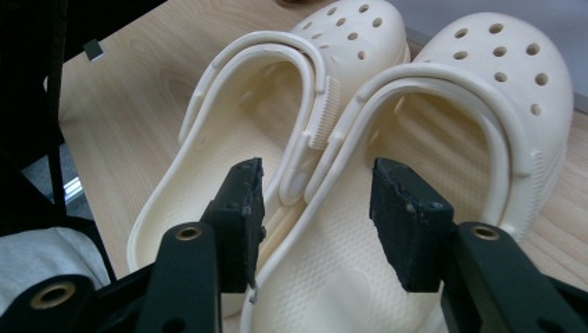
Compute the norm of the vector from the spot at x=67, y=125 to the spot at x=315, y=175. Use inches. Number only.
12.4
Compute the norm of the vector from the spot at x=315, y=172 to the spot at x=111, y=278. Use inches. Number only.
7.4
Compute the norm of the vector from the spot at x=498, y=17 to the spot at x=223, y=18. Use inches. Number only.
11.8
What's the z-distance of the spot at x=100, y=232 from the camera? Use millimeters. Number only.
244
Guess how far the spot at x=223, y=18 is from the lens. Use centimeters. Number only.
37.5
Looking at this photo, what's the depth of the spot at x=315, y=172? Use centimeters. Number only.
16.3
